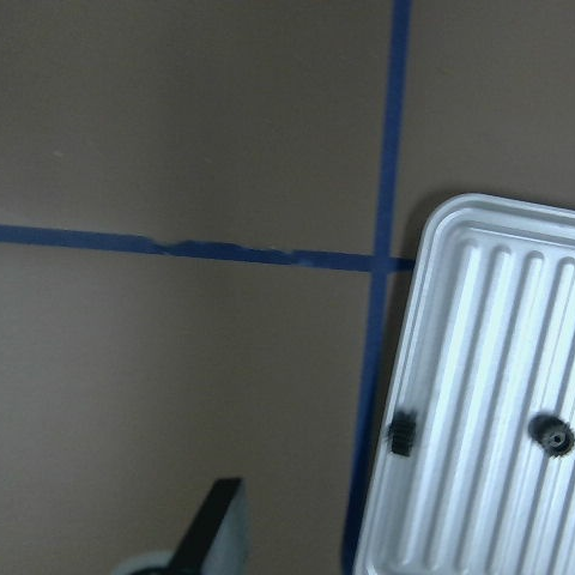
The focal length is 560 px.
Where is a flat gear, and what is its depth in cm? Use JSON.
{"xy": [550, 435], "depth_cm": 33.2}
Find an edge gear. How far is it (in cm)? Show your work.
Position in the image: (403, 433)
Edge pixels: (401, 411), (401, 455)
Apparent span = 455 - 411 = 44 px
True span ~ 2.5 cm
Distance = focal length * true span / apparent span = 560 * 2.5 / 44 = 31.8 cm
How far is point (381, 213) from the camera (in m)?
0.32
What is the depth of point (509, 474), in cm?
34.4
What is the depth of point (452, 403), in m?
0.34
